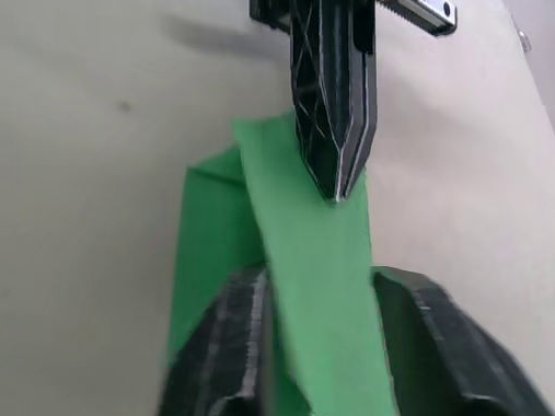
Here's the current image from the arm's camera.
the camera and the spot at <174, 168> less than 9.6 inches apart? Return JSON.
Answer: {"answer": true}
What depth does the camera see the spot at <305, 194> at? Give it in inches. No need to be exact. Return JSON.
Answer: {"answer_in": 6}
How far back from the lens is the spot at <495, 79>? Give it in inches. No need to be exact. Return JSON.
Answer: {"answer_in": 12}
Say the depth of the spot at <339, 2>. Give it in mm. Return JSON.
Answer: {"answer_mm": 150}
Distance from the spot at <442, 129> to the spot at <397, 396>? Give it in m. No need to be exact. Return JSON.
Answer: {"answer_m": 0.18}
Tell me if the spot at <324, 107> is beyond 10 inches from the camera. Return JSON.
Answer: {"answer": false}
